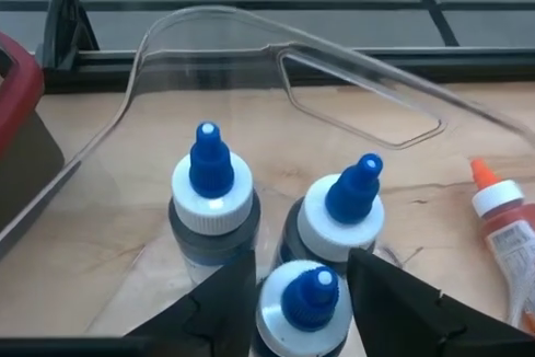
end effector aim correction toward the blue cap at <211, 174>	left 1 in, then up 1 in
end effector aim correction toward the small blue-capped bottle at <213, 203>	left 1 in, then up 1 in
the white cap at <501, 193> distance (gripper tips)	7 in
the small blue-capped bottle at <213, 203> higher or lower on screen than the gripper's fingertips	higher
